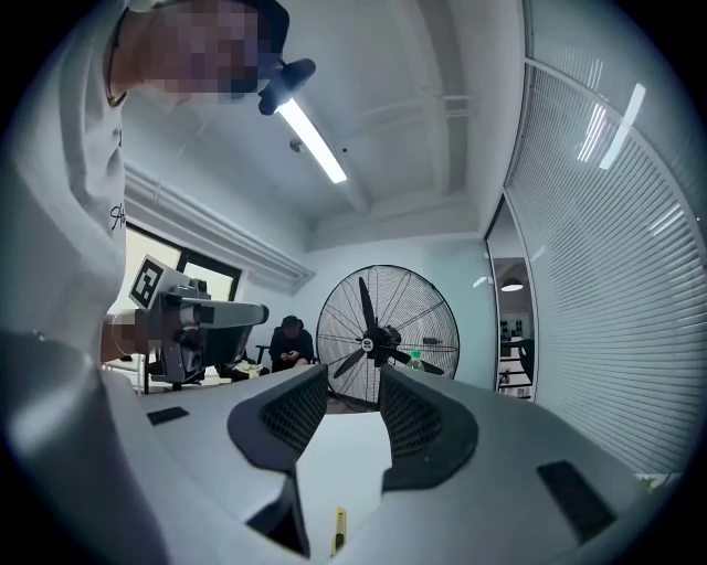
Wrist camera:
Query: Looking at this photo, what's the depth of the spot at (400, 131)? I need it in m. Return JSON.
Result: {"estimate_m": 1.73}
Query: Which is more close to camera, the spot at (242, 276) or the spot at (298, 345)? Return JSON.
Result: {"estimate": "spot at (298, 345)"}
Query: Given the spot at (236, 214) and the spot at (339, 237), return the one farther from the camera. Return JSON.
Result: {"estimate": "spot at (339, 237)"}
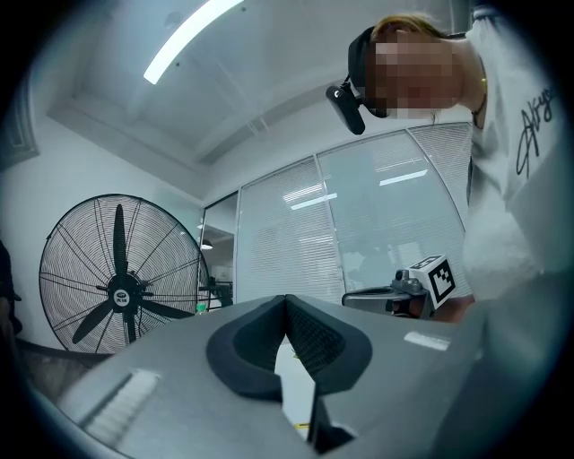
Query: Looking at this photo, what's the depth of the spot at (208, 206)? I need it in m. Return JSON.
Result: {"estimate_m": 2.26}
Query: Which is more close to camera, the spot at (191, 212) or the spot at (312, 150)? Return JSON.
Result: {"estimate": "spot at (312, 150)"}
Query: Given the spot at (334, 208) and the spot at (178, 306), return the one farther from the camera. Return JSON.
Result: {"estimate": "spot at (334, 208)"}
